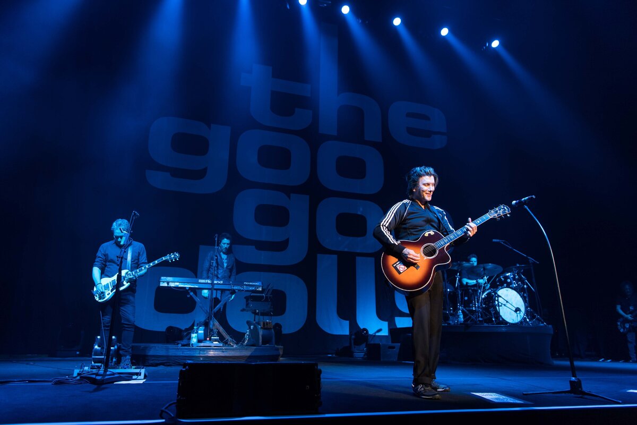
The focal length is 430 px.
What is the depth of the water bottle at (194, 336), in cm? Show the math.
Endpoints: (195, 326), (195, 346)
Physical span ~ 29.2 cm
Span in pixels = 346 - 326 = 20 px
Distance = focal length * physical span / span in pixels = 430 * 29.2 / 20 = 627.8 cm
